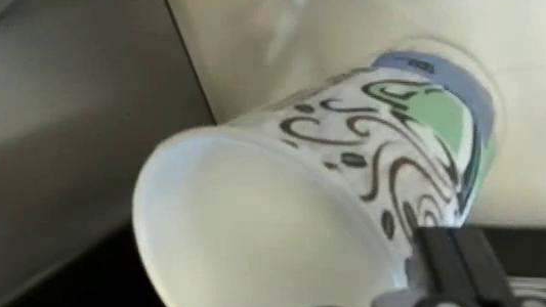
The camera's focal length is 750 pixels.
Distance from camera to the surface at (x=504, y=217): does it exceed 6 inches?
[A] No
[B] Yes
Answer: B
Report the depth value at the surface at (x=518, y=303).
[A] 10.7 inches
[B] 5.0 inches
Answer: B
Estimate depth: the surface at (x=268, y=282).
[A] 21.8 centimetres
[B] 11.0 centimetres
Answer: A
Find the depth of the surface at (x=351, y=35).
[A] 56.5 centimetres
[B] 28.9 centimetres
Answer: B
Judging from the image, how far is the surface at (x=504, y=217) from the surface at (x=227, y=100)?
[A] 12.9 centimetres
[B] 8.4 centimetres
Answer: A
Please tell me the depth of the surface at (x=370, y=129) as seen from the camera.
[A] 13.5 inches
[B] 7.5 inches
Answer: B
